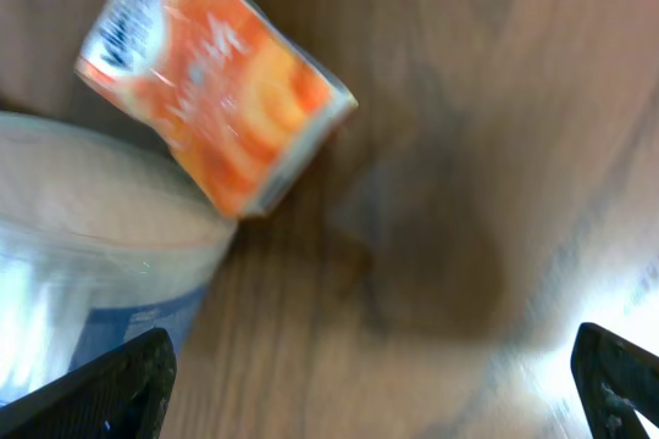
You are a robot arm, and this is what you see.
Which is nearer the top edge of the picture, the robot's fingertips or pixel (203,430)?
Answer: The robot's fingertips
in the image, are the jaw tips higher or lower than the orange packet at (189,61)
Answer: Lower
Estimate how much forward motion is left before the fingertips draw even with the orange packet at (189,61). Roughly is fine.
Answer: Around 2 inches
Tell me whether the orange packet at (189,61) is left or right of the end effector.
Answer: Left
